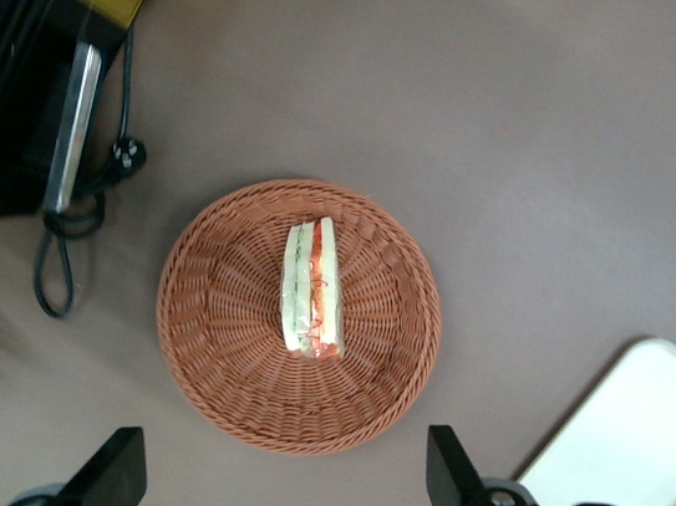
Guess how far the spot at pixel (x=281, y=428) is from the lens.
The depth is 52.9 cm.
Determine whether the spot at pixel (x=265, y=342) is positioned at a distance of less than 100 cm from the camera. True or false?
true
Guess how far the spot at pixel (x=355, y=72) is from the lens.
The depth is 50.9 cm.
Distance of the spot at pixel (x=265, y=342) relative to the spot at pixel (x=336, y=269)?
They're about 14.1 cm apart.
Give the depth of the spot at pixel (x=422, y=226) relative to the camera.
Roughly 52.4 cm from the viewpoint.
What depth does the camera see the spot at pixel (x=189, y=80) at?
Estimated at 52.3 cm.
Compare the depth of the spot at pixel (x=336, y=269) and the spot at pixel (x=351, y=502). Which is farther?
The spot at pixel (x=351, y=502) is the more distant one.
